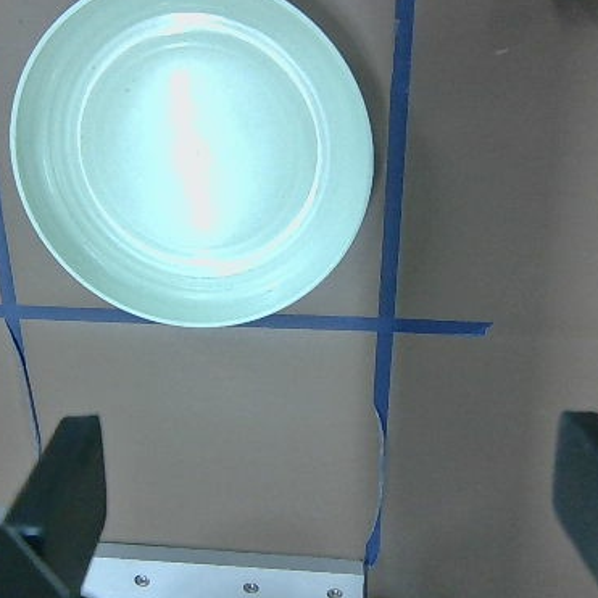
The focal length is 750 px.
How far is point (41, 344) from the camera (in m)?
0.49
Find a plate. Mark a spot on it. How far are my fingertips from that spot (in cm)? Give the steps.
Where the fingertips would meet: pixel (327, 430), depth ~ 15.9 cm
Plate: pixel (191, 136), depth ~ 41.6 cm
Ahead = object depth - fingertip depth = 41.6 - 15.9 = 25.7 cm
Right of the fingertips ~ -5.7 cm
Down from the fingertips ~ -10.0 cm
Straight-line distance = sqrt(ahead**2 + right**2 + down**2) = sqrt(25.7**2 + (-5.7)**2 + (-10.0)**2) = 28.2 cm
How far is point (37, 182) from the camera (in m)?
0.42
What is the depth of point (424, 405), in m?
0.48
